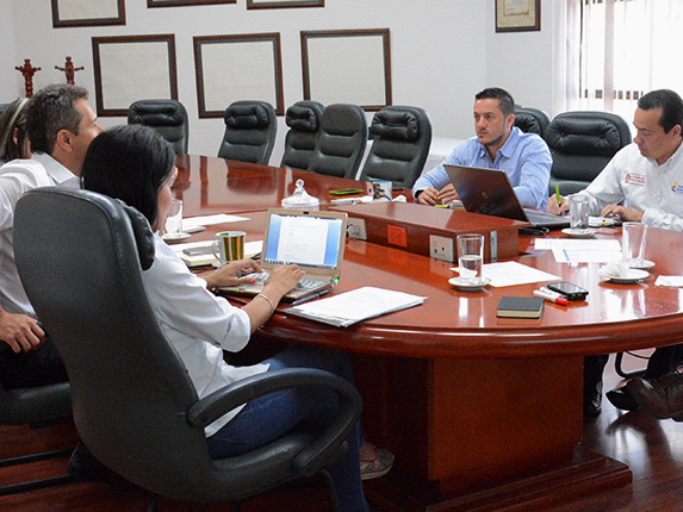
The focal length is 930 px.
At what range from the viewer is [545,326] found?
1.89m

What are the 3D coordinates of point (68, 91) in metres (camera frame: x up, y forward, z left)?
(0.48, 2.76, 0.78)

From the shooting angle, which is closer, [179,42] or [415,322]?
[415,322]

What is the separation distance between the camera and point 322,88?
8.08 m

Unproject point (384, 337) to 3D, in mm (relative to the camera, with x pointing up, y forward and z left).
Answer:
(-169, 1931, -90)

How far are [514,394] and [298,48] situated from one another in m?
6.08

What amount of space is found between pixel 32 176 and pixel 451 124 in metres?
5.82

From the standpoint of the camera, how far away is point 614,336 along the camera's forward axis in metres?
1.87

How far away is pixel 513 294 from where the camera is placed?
84.7 inches

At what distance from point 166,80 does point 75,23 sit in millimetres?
917

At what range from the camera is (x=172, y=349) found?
173 cm

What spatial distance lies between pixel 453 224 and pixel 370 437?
2.12ft

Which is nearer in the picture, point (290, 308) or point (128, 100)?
point (290, 308)

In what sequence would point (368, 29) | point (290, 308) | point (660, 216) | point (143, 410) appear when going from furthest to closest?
1. point (368, 29)
2. point (660, 216)
3. point (290, 308)
4. point (143, 410)

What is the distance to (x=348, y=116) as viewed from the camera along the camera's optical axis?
17.5ft

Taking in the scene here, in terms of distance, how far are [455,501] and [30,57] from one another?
280 inches

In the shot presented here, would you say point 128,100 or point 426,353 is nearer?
point 426,353

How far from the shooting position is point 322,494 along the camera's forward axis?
2.64 m

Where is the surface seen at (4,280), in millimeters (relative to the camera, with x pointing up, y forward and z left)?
(-64, 2555, 889)

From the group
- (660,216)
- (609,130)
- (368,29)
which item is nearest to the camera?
(660,216)

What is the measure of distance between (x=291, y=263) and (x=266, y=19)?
238 inches

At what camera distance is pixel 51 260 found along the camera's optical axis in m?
1.75

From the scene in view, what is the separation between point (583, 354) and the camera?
1884mm
